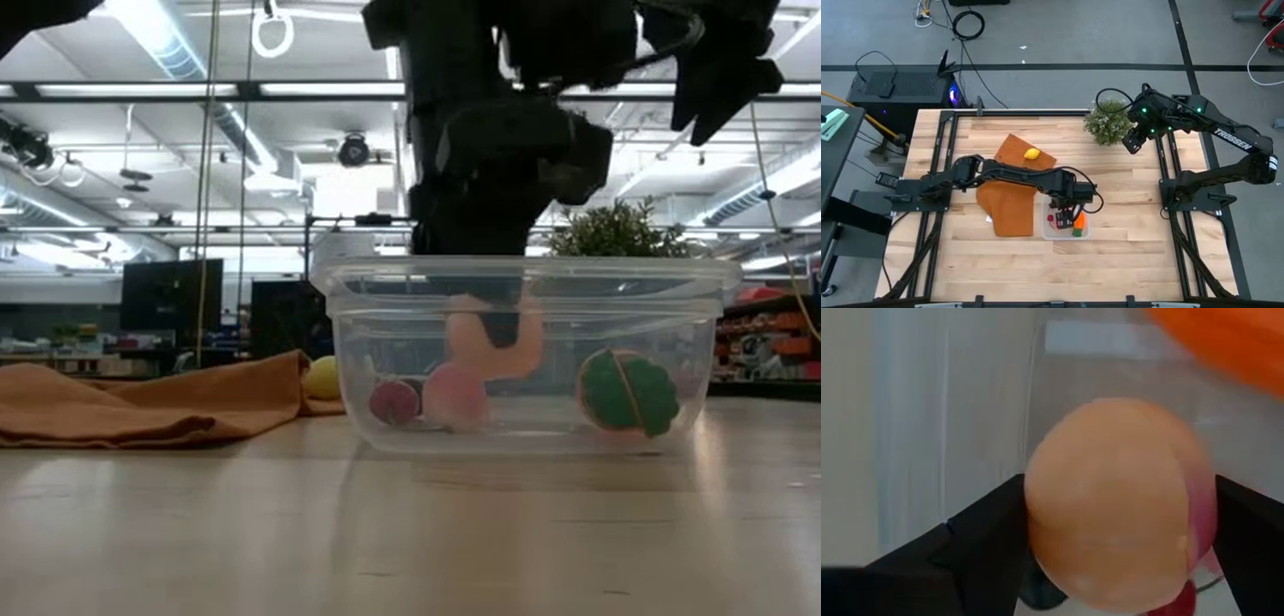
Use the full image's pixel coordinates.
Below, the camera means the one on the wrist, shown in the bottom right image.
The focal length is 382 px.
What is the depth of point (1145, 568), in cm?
8.4
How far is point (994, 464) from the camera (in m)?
0.150
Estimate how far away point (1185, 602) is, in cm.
14.3
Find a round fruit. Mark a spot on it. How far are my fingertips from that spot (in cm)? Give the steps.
Where the fingertips would meet: at (1119, 497), depth ≈ 11.0 cm
Round fruit: at (1119, 503), depth ≈ 8.0 cm
Forward = object depth − fingertip depth = 8.0 − 11.0 = -3.0 cm
Right of the fingertips ≈ -0.3 cm
Down from the fingertips ≈ -0.4 cm
Straight-line distance = √(forward² + right² + down²) = √((-3.0)² + (-0.3)² + (-0.4)²) = 3.0 cm
